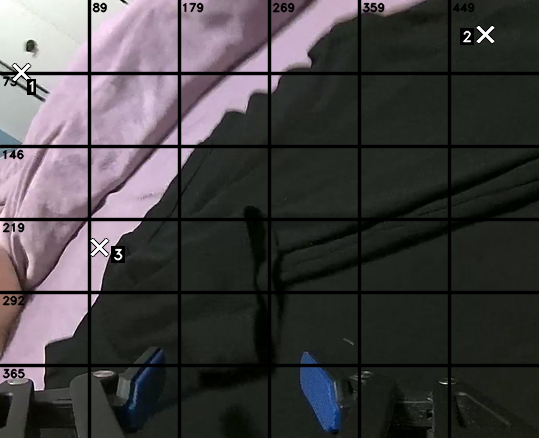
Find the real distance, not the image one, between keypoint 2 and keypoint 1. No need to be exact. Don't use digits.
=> Two thousand three hundred ninety millimetres.
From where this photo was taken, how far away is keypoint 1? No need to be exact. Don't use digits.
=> One thousand eight hundred twenty-five millimetres.
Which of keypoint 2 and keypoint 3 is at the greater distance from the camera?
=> Keypoint 3.
